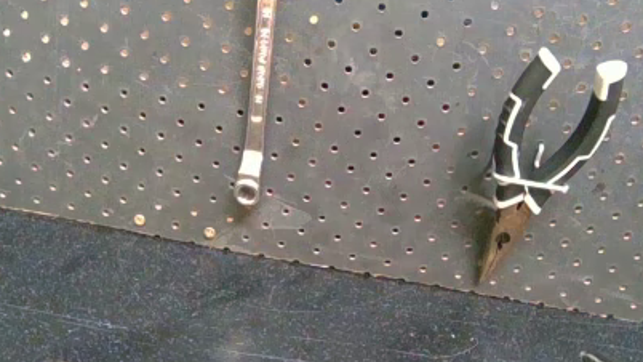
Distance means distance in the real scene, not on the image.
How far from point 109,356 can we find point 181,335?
40 millimetres

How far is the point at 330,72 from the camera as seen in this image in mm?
325

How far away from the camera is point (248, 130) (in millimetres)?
339

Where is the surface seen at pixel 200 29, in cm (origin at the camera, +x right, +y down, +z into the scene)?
(-7.4, -9.3, 32.1)

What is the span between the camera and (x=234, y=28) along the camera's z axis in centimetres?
31.9

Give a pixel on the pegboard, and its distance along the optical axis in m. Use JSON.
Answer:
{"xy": [53, 53], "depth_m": 0.332}

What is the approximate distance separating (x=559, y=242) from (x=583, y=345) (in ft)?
0.228

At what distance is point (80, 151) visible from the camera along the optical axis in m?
0.356

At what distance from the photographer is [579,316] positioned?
0.372m

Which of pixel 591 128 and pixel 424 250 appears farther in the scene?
pixel 424 250

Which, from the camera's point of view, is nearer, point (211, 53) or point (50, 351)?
point (50, 351)

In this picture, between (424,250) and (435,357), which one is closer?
(435,357)

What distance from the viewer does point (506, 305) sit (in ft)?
1.214

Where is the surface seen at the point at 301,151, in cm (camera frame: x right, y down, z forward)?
(-1.3, -1.9, 34.5)

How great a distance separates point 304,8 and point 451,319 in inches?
8.71

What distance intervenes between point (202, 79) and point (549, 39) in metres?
0.212

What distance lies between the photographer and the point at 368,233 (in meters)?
0.364

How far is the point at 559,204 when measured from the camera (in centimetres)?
34.6
